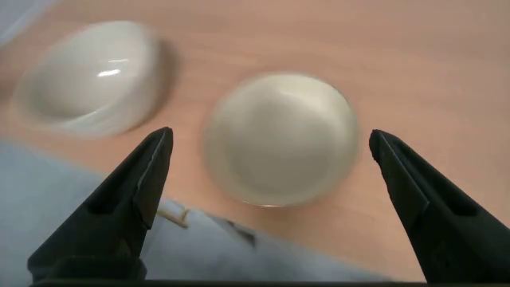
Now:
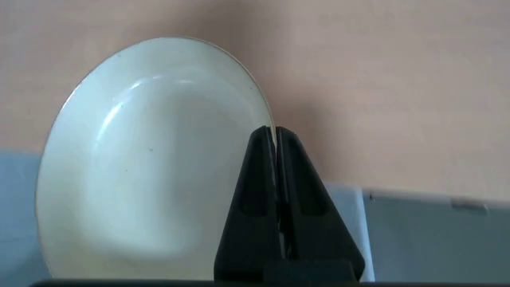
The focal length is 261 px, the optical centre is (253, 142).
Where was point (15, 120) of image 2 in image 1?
[131, 149]
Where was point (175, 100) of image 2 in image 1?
[263, 164]
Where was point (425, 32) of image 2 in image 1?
[471, 159]
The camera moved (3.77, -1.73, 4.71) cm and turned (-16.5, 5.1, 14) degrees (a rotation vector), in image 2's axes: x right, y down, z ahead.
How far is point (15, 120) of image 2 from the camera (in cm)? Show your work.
Same point in image 1: (131, 149)
Lens distortion: small
With the camera's turn undone = (131, 149) rotated by (16.5, -5.1, -14) degrees = (95, 106)
Parallax in x = 95 − 15 = 80 px
Pixels from centre = 95 − 253 = -158 px
Depth = (focal length × move right − pixels from centre × move ahead) / parallax = (261 × 3.77 − (-158) × 4.71) / 80 = (983.97 − (-744.18)) / 80 = 1728.15 / 80 = 21.6 cm
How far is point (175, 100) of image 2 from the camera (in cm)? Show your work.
Same point in image 1: (263, 164)
Lens distortion: small
With the camera's turn undone = (263, 164) rotated by (16.5, -5.1, -14) degrees = (236, 88)
Parallax in x = 236 − 175 = 61 px
Pixels from centre = 236 − 253 = -17 px
Depth = (focal length × move right − pixels from centre × move ahead) / parallax = (261 × 3.77 − (-17) × 4.71) / 61 = (983.97 − (-80.07)) / 61 = 1064.04 / 61 = 17.4 cm
